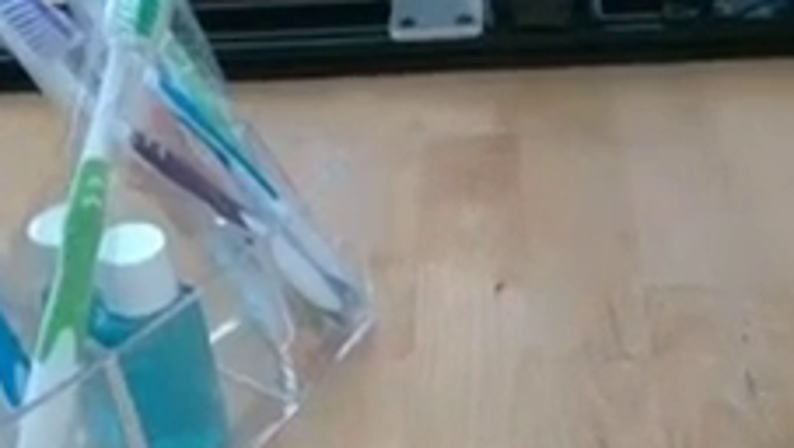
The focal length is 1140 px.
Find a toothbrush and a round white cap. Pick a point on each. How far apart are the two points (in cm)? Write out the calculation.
Toothbrush: at (138, 1), depth: about 31.0 cm
Round white cap: at (138, 281), depth: about 33.8 cm
Difference in the image plane: about 7.6 cm
Depth difference = 33.8 - 31.0 = 2.8 cm
Distance = sqrt(difference in the image plane^2 + depth difference^2) = sqrt(7.6^2 + 2.8^2) = 8.1 cm
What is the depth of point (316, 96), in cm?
60.5
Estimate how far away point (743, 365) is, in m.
0.429
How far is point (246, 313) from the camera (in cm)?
40.8
